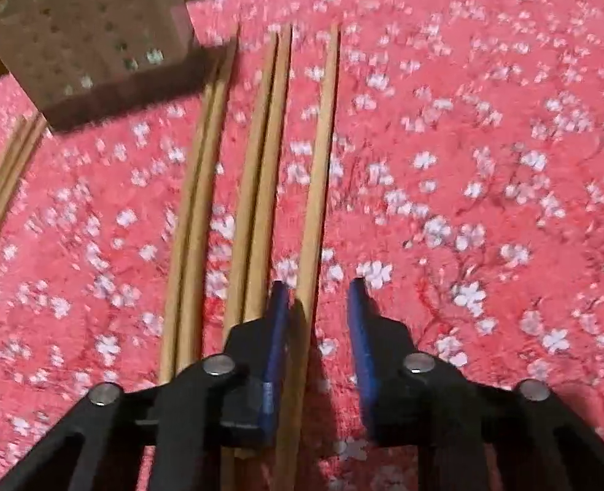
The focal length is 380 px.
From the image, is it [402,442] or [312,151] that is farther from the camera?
[312,151]

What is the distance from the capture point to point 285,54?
0.722 feet

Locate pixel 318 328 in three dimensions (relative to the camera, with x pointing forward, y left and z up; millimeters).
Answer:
(134, -6, -30)

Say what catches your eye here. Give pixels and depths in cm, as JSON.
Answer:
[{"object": "holder", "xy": [81, 1], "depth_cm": 15.2}]

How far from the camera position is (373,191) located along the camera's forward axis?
0.522 ft

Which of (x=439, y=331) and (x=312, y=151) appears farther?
(x=312, y=151)

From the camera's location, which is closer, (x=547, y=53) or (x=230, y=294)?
(x=230, y=294)

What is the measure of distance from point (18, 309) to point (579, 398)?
0.253 m

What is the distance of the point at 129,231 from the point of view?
170 millimetres

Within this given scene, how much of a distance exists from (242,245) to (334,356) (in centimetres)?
5.8

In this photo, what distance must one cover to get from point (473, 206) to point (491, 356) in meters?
0.064

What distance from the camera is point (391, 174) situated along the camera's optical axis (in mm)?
162

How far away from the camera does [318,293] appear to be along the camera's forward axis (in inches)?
5.55

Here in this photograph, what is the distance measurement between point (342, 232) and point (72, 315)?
13.0 cm

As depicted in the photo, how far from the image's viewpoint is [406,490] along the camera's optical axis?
101mm

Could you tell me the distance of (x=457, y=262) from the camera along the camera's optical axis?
13.6 centimetres

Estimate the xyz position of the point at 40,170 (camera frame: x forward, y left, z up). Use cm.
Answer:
(21.3, 18.2, 4.5)

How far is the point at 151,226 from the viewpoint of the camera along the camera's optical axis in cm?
17.0
